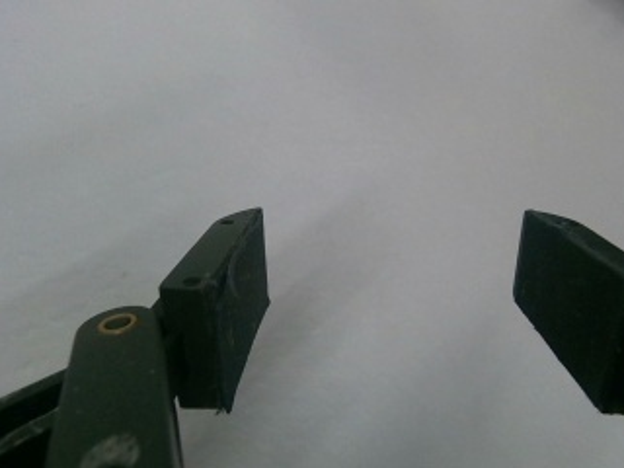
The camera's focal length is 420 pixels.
Prompt: Could you estimate how far the spot at 601,195 is from the camera?
Response: I'd say 0.207 m.

Prompt: Of the spot at 623,439 and the spot at 389,51, which has the smaller depth?
Response: I'd say the spot at 623,439.

Prompt: Estimate the distance from the camera to the spot at 591,30.
Response: Around 0.278 m.

Prompt: Is the spot at 585,201 more than 0.3 m from where the picture was taken?
Response: No

Prompt: Work out how far the spot at 262,194 is from the camera's viewpoint.
Response: Around 0.160 m.

Prompt: the spot at 330,238 further than 0.2 m from cam
Response: No

Prompt: Not the pixel distance, the real one: how far is the spot at 262,194 from the spot at 330,238?
Response: That's roughly 0.030 m.

